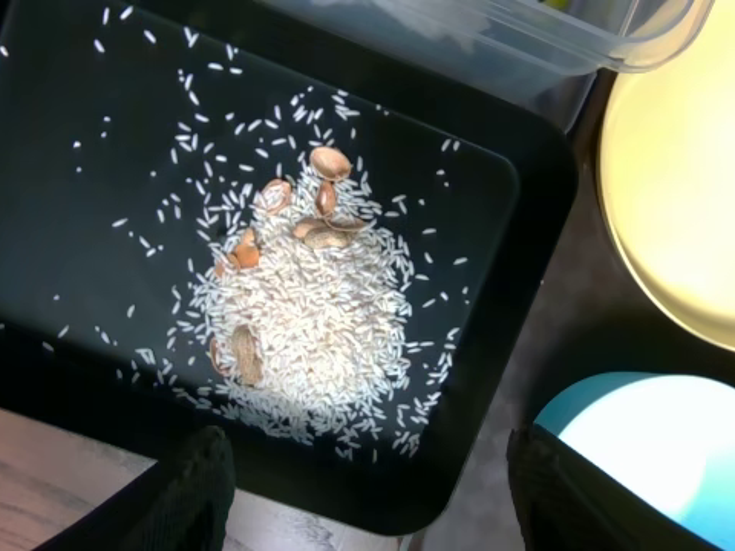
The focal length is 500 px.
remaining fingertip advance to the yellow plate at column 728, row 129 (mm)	178
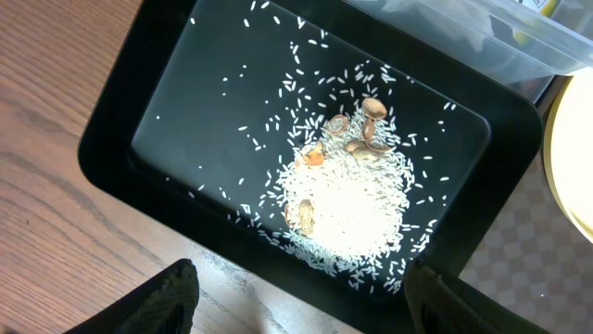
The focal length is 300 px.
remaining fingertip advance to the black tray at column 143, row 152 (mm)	156
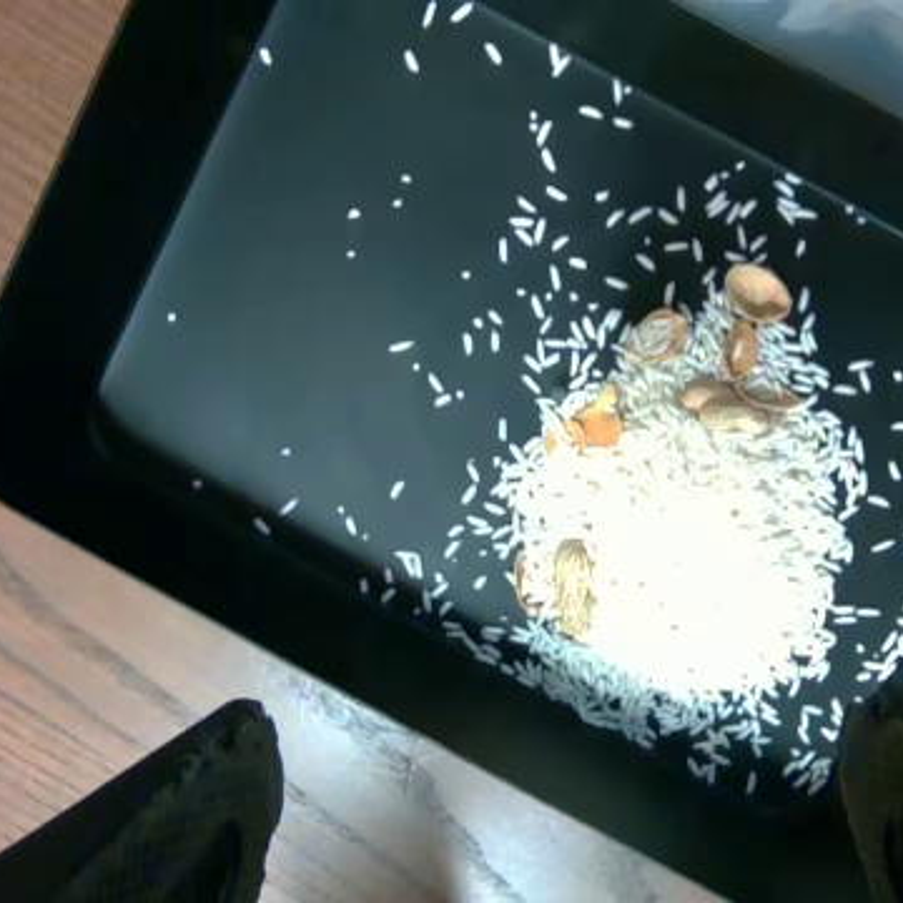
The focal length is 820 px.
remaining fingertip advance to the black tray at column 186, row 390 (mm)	157
